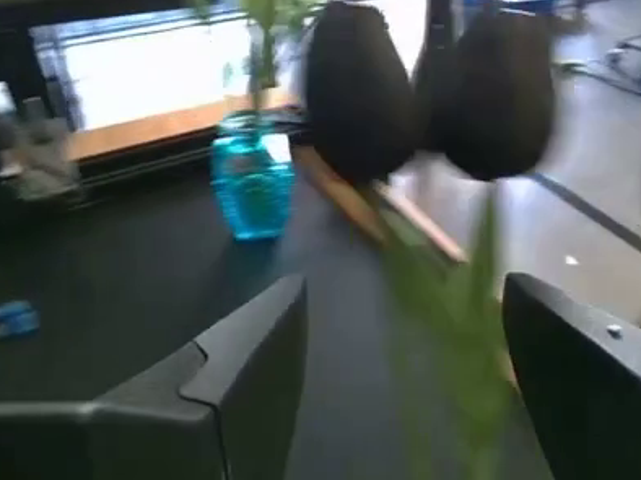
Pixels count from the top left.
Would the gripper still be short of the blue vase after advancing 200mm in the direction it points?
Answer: yep
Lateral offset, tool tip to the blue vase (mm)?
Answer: left by 115mm
